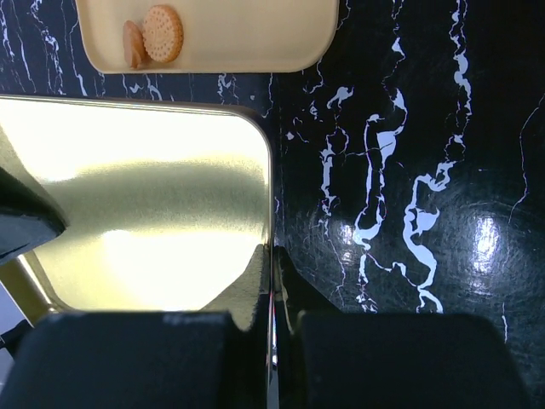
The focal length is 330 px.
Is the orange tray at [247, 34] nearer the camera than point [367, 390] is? No.
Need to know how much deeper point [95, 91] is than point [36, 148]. 25 centimetres.
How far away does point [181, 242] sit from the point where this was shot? 17 centimetres.
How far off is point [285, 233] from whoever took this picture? 31 centimetres.
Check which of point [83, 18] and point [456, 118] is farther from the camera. Point [83, 18].
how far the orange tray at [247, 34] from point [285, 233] 17 centimetres.
